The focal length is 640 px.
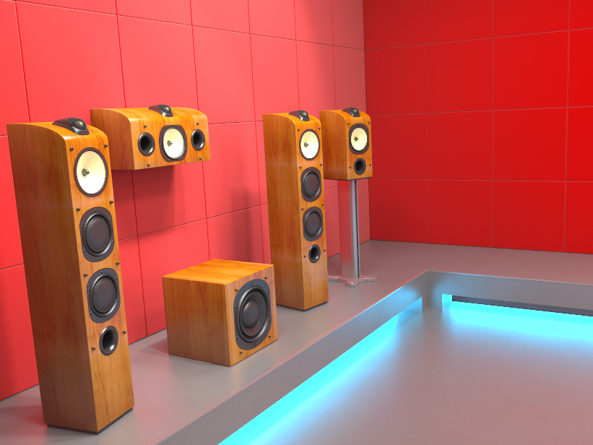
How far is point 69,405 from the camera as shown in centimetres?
219

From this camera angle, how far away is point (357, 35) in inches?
191

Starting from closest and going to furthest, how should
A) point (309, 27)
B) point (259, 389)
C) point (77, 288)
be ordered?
1. point (77, 288)
2. point (259, 389)
3. point (309, 27)

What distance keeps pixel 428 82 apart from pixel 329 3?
93cm

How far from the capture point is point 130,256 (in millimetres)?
3015

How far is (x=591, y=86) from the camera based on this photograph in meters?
4.15

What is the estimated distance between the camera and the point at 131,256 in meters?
3.02

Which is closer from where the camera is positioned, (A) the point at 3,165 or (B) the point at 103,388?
(B) the point at 103,388

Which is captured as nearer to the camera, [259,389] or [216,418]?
[216,418]

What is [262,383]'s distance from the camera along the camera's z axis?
2.59 metres

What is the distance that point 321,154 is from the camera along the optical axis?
11.1 ft

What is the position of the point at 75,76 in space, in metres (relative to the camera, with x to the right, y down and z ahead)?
(-0.92, -0.61, 2.71)

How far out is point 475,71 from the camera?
4534mm

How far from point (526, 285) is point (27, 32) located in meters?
2.96

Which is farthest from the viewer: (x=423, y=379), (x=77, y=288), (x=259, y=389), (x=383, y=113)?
(x=383, y=113)

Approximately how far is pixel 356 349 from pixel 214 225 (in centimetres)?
103

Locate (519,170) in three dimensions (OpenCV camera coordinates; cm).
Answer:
(158, -37, 448)

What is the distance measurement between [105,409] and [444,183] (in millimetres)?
3271

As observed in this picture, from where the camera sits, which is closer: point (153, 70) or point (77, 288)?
point (77, 288)

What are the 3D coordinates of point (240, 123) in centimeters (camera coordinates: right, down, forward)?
(-32, -56, 368)

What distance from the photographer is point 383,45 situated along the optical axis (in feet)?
16.0

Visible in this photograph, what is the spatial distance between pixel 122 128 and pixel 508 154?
2871mm

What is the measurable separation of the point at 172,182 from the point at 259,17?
1215mm
